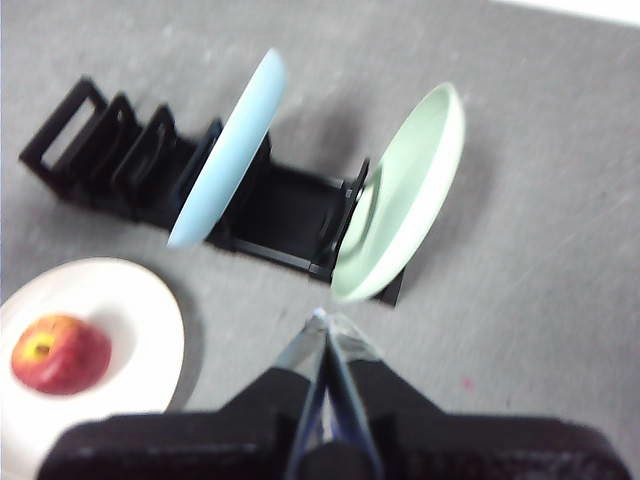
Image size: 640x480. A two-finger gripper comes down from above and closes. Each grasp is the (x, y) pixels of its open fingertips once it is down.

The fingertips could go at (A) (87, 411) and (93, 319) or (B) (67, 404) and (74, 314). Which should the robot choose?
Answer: B

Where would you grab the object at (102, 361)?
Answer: [[33, 406], [92, 311]]

